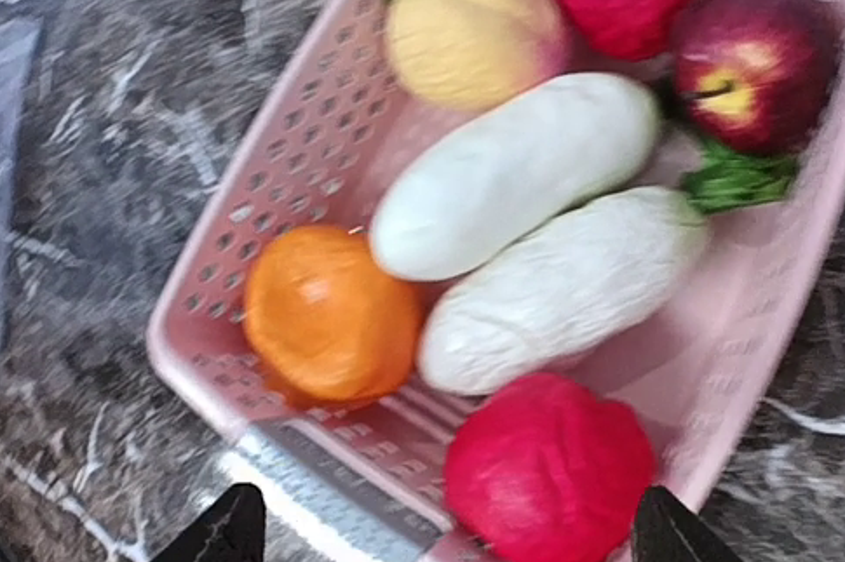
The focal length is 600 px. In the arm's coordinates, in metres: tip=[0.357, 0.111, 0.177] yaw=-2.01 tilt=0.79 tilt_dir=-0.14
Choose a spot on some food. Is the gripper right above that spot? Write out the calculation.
Food: pixel (551, 468)
Going straight down, the gripper lands at: (533, 461)
Error right in the image ≈ 0.005 m
Error up in the image ≈ -0.002 m
Image right, in the arm's axes = (cos(yaw), sin(yaw)) = (cos(-2.01), sin(-2.01)) = (-0.425, -0.905)
Image up, in the arm's axes = (-sin(yaw), cos(yaw)) = (0.905, -0.425)
Move = error right × image right + error up × image up = 0.005 × (-0.425, -0.905) + (-0.002) × (0.905, -0.425) = (-0.004, -0.004) m
New position = tip + move = (0.357, 0.111) + (-0.004, -0.004) = (0.353, 0.107) m
Distance to move = √((-0.004)² + (-0.004)²) = 0.006 m
Lined up (within 0.02 m)? 0.006 < 0.02, so yes
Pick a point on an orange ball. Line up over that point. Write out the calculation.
Orange ball: pixel (330, 324)
Going straight down, the gripper lands at: (533, 461)
Error right in the image ≈ -0.082 m
Error up in the image ≈ 0.050 m
Image right, in the arm's axes = (cos(yaw), sin(yaw)) = (cos(-2.01), sin(-2.01)) = (-0.425, -0.905)
Image up, in the arm's axes = (-sin(yaw), cos(yaw)) = (0.905, -0.425)
Move = error right × image right + error up × image up = -0.082 × (-0.425, -0.905) + 0.050 × (0.905, -0.425) = (0.080, 0.053) m
New position = tip + move = (0.357, 0.111) + (0.080, 0.053) = (0.437, 0.164) m
Distance to move = √(0.080² + 0.053²) = 0.096 m
Lined up before moving (within 0.02 m)? 0.096 ≥ 0.02, so no
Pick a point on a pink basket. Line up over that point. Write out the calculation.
Pink basket: pixel (333, 136)
Going straight down, the gripper lands at: (533, 461)
Error right in the image ≈ -0.094 m
Error up in the image ≈ 0.138 m
Image right, in the arm's axes = (cos(yaw), sin(yaw)) = (cos(-2.01), sin(-2.01)) = (-0.425, -0.905)
Image up, in the arm's axes = (-sin(yaw), cos(yaw)) = (0.905, -0.425)
Move = error right × image right + error up × image up = -0.094 × (-0.425, -0.905) + 0.138 × (0.905, -0.425) = (0.165, 0.026) m
New position = tip + move = (0.357, 0.111) + (0.165, 0.026) = (0.522, 0.137) m
Distance to move = √(0.165² + 0.026²) = 0.167 m
Lined up before moving (within 0.02 m)? 0.167 ≥ 0.02, so no
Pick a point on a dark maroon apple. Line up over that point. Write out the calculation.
Dark maroon apple: pixel (755, 42)
Going straight down, the gripper lands at: (533, 461)
Error right in the image ≈ 0.090 m
Error up in the image ≈ 0.141 m
Image right, in the arm's axes = (cos(yaw), sin(yaw)) = (cos(-2.01), sin(-2.01)) = (-0.425, -0.905)
Image up, in the arm's axes = (-sin(yaw), cos(yaw)) = (0.905, -0.425)
Move = error right × image right + error up × image up = 0.090 × (-0.425, -0.905) + 0.141 × (0.905, -0.425) = (0.089, -0.141) m
New position = tip + move = (0.357, 0.111) + (0.089, -0.141) = (0.446, -0.030) m
Distance to move = √(0.089² + (-0.141)²) = 0.167 m
Lined up before moving (within 0.02 m)? 0.167 ≥ 0.02, so no
